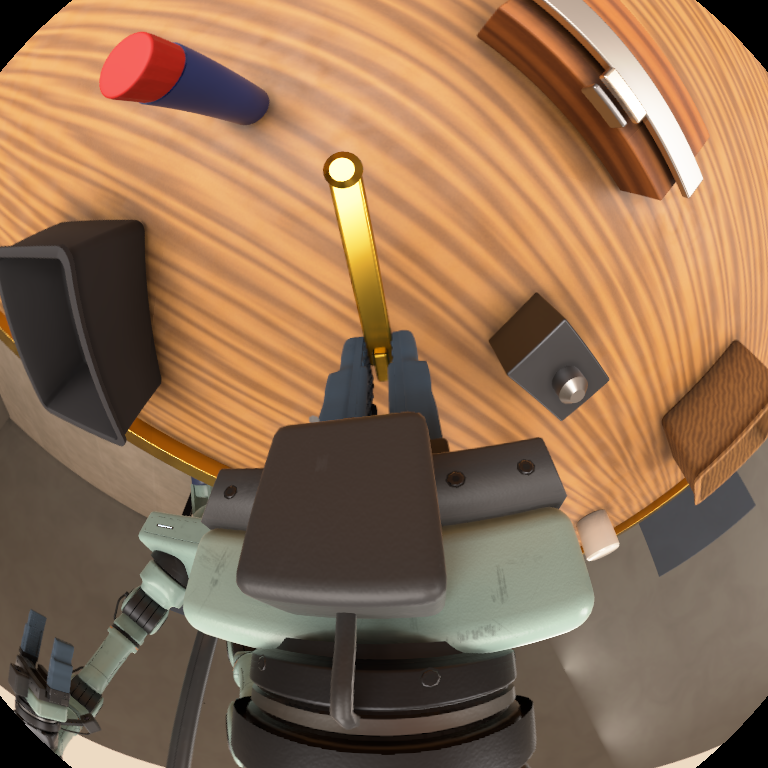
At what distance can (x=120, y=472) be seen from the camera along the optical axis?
185.9 cm

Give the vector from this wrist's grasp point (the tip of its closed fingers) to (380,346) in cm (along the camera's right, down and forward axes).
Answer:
(-0.1, -0.4, -0.9)

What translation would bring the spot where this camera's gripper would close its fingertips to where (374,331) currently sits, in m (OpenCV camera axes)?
(-0.004, -0.011, -0.015)

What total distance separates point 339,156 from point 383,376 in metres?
0.105

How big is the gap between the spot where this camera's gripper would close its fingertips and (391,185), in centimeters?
11.6

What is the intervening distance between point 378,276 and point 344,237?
0.023 meters

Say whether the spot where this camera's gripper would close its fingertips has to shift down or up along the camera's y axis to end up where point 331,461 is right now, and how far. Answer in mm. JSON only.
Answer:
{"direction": "down", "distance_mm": 28}

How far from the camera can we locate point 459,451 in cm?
7.3

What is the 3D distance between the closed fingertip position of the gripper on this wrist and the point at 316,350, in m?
0.107

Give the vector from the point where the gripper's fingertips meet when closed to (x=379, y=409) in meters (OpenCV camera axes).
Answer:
(-0.003, 0.040, 0.133)

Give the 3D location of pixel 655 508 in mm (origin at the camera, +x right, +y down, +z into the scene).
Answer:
(732, 336, 515)

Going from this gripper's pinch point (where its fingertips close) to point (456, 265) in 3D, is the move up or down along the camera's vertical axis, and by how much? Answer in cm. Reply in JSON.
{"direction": "up", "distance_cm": 7.2}

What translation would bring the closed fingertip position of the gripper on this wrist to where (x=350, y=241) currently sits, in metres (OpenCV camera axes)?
(-0.013, -0.045, -0.042)

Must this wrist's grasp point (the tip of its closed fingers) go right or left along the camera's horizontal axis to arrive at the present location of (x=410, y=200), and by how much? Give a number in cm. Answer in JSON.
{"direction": "right", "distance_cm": 1.9}

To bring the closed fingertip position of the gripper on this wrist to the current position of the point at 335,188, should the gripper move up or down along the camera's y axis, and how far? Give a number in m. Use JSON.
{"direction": "up", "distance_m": 0.063}

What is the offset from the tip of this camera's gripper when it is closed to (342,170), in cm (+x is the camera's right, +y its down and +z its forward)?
(-1.5, -6.7, -6.4)

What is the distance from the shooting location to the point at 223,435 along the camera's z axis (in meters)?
0.318

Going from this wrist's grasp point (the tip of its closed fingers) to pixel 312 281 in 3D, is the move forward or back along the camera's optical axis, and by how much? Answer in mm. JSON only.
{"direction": "forward", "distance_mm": 52}

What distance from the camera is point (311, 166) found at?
0.512 ft
